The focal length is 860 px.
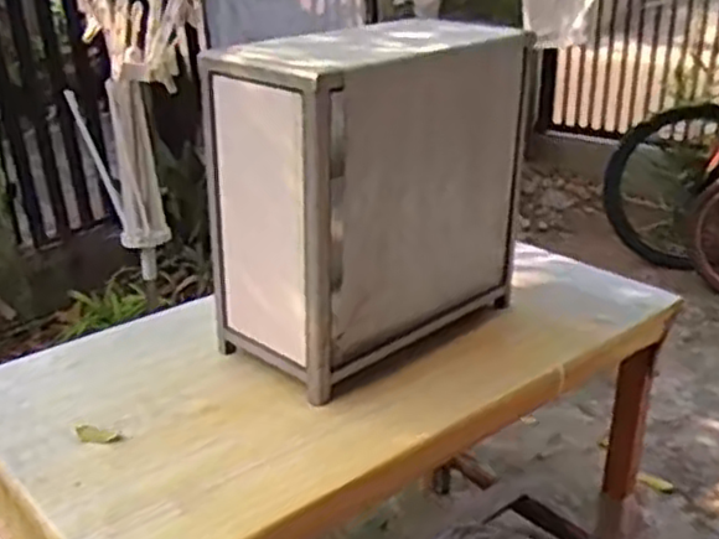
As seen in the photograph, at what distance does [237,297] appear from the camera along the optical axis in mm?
1393

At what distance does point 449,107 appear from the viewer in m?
1.276

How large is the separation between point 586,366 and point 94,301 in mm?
1891

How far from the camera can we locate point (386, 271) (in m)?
1.333

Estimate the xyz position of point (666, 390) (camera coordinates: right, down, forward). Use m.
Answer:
(0.966, 0.383, 2.759)

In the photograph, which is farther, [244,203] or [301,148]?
[244,203]

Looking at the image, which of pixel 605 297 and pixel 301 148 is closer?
pixel 301 148

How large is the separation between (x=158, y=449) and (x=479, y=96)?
704 mm

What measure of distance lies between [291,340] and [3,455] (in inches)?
17.51

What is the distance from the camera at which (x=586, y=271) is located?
173.2 centimetres

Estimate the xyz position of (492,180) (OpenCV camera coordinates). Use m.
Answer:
(0.216, -0.145, 1.404)

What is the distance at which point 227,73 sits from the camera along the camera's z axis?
1165 millimetres

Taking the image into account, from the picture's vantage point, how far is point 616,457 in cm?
182.7

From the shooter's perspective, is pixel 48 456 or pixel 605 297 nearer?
pixel 48 456

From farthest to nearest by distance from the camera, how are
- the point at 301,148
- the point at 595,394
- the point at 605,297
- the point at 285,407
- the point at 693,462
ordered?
the point at 595,394 > the point at 693,462 > the point at 605,297 > the point at 285,407 > the point at 301,148

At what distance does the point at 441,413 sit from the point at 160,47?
967mm

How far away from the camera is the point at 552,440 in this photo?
261.7cm

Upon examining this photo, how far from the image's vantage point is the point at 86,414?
1.280m

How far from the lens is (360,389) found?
1343 mm

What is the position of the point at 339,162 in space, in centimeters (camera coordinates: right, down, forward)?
(-2.9, -14.9, 119.8)

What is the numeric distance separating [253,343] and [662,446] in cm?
154.6

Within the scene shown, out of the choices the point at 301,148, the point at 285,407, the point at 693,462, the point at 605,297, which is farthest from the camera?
the point at 693,462

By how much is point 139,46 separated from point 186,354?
0.697m
